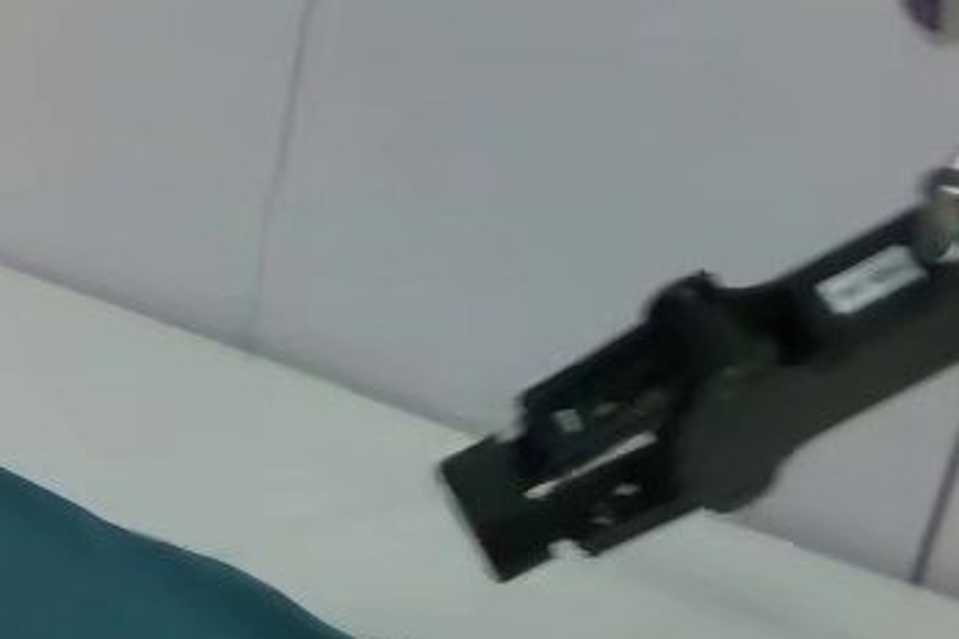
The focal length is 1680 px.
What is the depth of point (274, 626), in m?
0.54
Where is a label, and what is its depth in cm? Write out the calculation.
Location: (885, 275)
Endpoints: (827, 304), (913, 259)
Size in the image = √((913 - 827)² + (304 - 259)²) = 97 px
True size ≈ 2.6 cm
Distance from the camera = focal length × true size / size in the image = 1680 × 2.6 / 97 = 45.0 cm
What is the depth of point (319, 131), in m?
0.92
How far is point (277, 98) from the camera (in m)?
0.93
